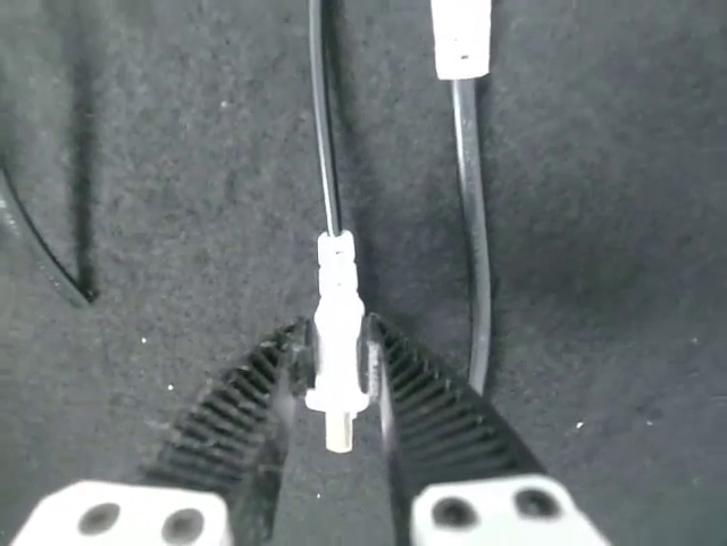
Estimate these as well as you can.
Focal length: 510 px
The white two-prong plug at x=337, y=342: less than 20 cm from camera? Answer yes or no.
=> yes
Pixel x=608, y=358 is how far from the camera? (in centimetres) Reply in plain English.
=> Relative to the camera, pixel x=608, y=358 sits at a depth of 13.7 cm.
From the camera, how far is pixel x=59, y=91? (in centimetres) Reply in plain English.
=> The range from the camera to pixel x=59, y=91 is 11.3 cm.
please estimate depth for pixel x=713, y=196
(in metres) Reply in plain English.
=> Along the camera's viewing axis, pixel x=713, y=196 is 0.116 m out.
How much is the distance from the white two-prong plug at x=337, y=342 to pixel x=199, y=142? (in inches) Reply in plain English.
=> Measured in 3D, the distance from the white two-prong plug at x=337, y=342 to pixel x=199, y=142 is 2.2 in.
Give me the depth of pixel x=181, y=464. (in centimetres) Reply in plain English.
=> Measured from the camera, pixel x=181, y=464 is 8.4 cm away.
